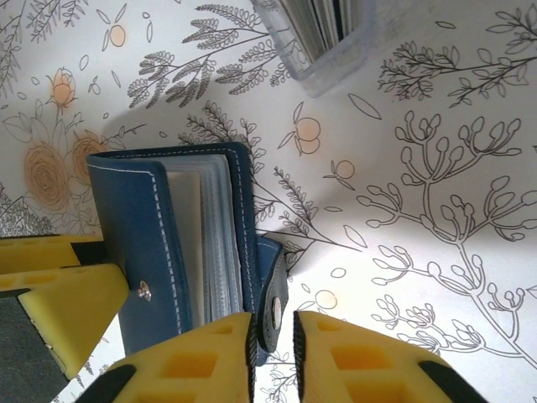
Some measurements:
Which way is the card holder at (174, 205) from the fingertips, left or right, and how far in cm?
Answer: 3.5 centimeters left
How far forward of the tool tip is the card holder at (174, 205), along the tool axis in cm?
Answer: Approximately 3.5 centimeters
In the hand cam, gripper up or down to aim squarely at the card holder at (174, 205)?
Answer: Up
